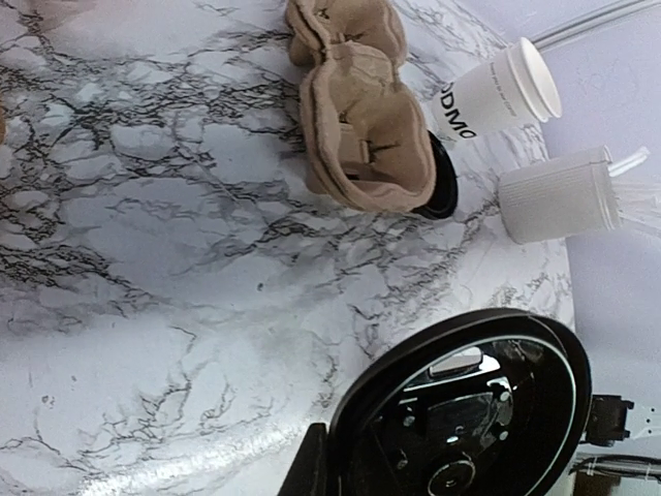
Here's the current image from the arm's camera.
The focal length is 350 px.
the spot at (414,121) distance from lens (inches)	9.7
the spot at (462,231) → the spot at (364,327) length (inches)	6.7
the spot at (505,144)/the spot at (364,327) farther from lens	spot at (505,144)
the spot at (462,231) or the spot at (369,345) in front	spot at (369,345)
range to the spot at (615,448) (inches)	22.3
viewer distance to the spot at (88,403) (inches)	5.5
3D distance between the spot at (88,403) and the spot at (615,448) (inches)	38.9
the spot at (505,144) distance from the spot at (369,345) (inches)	15.6
